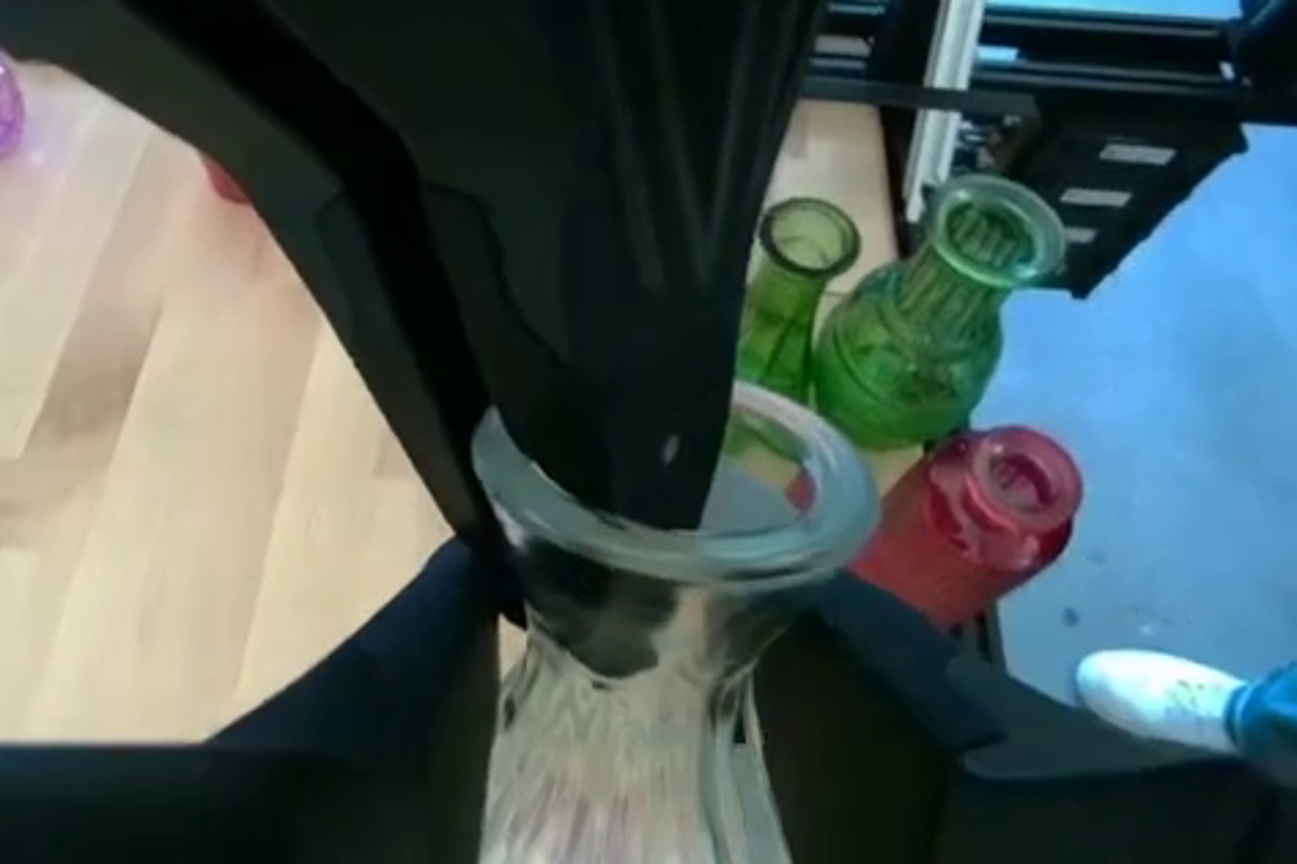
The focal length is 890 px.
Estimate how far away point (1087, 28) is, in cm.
58.5
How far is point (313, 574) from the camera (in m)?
0.436
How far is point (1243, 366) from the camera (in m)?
1.472
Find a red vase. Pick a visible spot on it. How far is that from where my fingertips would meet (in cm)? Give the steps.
Where the fingertips would meet: pixel (616, 567), depth ≈ 11.0 cm
Red vase: pixel (994, 514), depth ≈ 27.8 cm
Forward = object depth − fingertip depth = 27.8 − 11.0 = 16.8 cm
Right of the fingertips ≈ 13.5 cm
Down from the fingertips ≈ 1.3 cm
Total distance = √(forward² + right² + down²) = √(16.8² + 13.5² + 1.3²) = 21.6 cm
